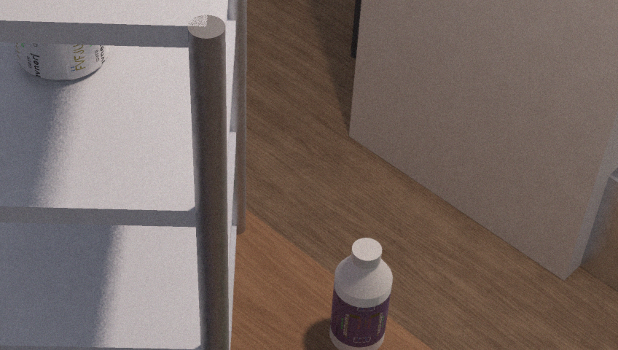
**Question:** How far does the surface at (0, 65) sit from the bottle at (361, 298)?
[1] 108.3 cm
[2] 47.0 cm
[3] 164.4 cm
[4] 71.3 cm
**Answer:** 2

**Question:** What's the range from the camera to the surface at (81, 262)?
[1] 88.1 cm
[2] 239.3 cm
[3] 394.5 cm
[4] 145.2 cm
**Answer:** 1

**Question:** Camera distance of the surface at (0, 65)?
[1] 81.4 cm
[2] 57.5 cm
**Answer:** 1

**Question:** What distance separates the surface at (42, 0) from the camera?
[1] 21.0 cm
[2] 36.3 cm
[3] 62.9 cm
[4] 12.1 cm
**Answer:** 3

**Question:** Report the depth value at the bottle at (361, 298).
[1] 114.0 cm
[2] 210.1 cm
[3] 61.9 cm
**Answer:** 1

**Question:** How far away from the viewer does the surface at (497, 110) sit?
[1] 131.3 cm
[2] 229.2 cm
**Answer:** 2

